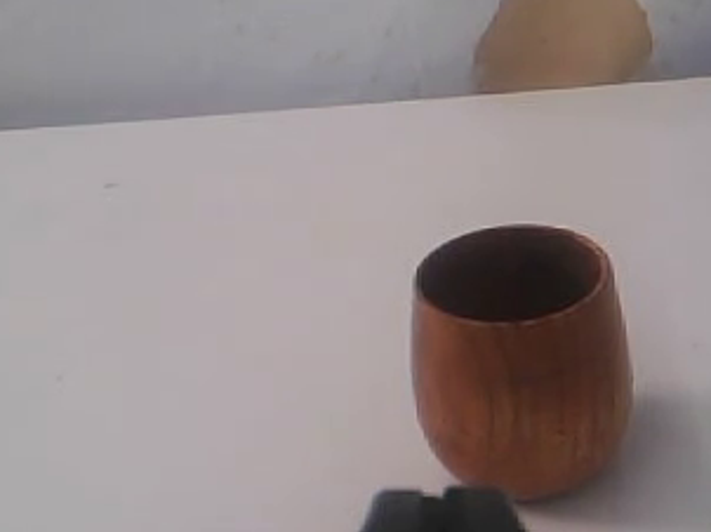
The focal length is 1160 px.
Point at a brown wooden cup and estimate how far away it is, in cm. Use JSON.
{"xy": [519, 358], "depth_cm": 35.9}
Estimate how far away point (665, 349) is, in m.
0.466
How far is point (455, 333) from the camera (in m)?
0.364
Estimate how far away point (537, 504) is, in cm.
39.6
